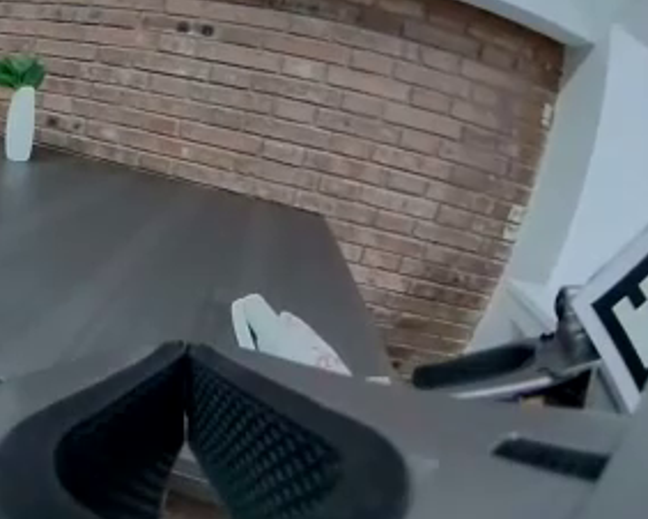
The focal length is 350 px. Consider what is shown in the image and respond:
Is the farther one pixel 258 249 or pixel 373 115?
pixel 373 115

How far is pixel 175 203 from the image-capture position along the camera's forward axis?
2.421 ft

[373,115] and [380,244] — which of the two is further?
[380,244]

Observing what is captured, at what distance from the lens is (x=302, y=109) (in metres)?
0.906

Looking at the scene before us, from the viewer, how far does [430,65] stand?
3.010 ft

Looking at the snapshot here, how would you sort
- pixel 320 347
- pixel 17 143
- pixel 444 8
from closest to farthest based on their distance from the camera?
pixel 320 347 → pixel 17 143 → pixel 444 8

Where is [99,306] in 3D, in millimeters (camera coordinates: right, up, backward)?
(-248, -67, -349)

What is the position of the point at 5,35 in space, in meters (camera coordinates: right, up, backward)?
(-0.977, 0.705, -0.633)

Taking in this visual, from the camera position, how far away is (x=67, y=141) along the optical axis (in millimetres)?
819

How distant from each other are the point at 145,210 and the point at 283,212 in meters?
0.389

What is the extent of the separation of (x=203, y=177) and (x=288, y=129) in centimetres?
28.1

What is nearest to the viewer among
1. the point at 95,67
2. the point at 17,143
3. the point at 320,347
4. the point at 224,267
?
the point at 320,347

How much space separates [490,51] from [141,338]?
3.685 feet

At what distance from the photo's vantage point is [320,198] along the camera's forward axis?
101.4 centimetres

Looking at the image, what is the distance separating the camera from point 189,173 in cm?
92.4

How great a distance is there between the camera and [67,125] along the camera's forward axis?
0.799 meters

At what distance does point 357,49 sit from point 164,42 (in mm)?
542

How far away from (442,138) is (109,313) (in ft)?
3.164

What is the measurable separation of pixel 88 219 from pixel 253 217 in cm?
39.7

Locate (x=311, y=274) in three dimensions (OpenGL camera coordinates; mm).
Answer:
(-22, -27, -646)

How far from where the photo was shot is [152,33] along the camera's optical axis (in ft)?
2.445

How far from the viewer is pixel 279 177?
97.2cm

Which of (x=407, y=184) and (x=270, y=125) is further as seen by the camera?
(x=407, y=184)
